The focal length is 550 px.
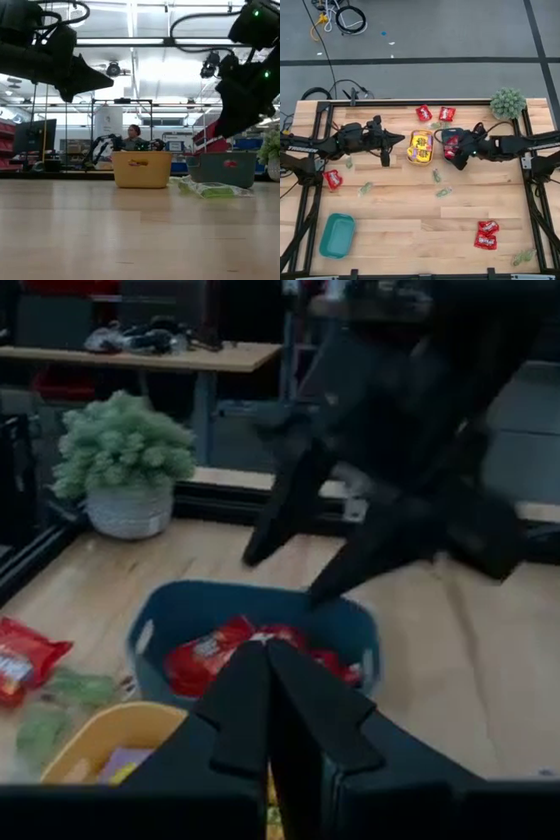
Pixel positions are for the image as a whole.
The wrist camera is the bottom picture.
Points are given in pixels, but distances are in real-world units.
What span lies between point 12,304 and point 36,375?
2.565ft

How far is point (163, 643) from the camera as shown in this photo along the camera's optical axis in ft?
1.266

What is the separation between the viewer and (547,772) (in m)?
0.342

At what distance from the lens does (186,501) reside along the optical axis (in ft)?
2.100

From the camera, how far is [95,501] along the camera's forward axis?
1.782 feet

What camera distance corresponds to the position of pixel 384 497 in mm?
306

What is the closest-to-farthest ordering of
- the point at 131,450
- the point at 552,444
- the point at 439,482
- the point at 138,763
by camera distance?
the point at 138,763 → the point at 439,482 → the point at 131,450 → the point at 552,444

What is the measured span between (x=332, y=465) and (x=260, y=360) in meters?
2.131

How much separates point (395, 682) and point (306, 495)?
0.517 feet

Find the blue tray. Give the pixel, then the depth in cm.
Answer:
[171, 616], 39.3 cm

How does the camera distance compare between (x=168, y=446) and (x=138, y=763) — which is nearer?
(x=138, y=763)

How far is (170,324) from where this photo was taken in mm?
2424

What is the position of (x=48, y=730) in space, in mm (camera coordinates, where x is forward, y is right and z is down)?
(320, -143, 106)

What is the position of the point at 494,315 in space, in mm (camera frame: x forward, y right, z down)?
(274, 100, -115)

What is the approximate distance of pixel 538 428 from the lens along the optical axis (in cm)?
407.4

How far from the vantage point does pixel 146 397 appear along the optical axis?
2.565 metres

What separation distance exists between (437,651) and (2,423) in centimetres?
216.3

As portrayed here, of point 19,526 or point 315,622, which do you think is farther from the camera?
point 19,526
